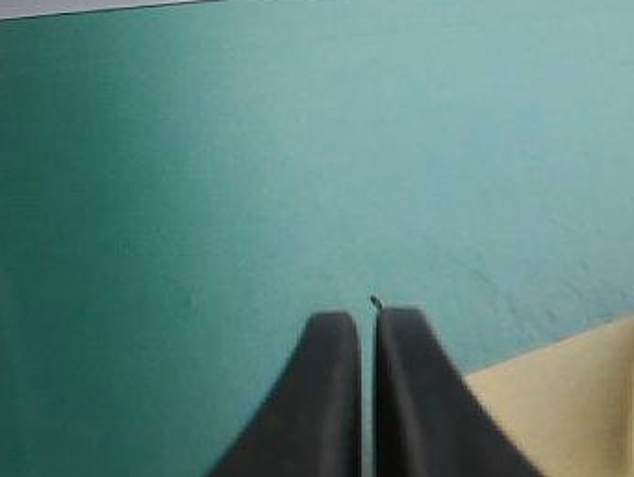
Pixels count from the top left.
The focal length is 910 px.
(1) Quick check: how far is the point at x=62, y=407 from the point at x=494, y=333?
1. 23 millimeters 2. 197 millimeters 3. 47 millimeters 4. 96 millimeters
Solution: 2
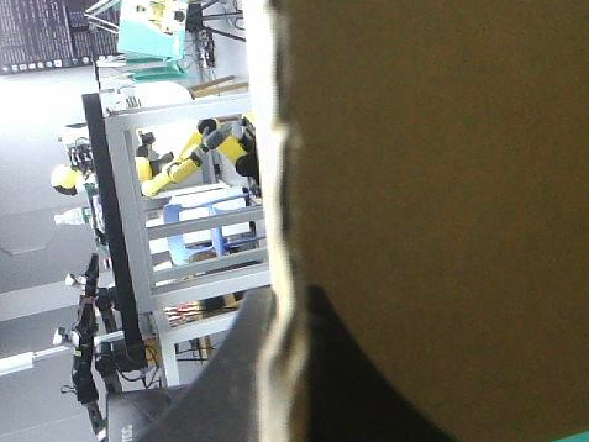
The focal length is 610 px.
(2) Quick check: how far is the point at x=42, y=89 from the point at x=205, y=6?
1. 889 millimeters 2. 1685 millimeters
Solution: 2
